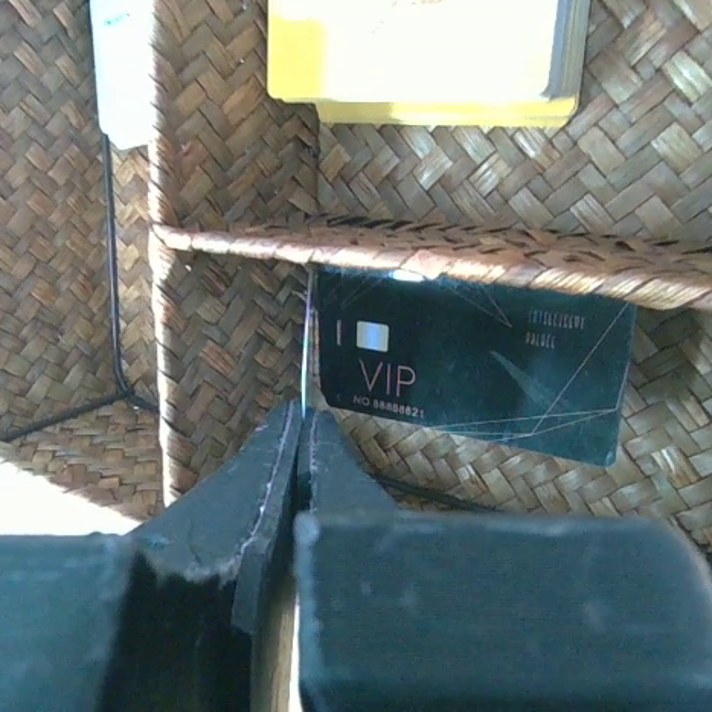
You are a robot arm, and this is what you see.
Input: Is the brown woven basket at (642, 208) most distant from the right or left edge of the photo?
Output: left
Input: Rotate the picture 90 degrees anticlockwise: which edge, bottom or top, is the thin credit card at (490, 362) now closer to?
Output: top
